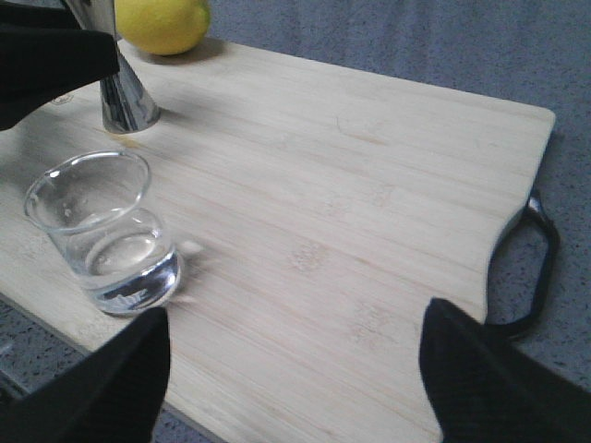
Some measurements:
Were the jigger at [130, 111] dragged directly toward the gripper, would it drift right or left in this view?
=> right
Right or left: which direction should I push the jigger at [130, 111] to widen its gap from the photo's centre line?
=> left
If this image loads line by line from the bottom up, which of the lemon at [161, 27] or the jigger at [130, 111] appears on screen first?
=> the jigger
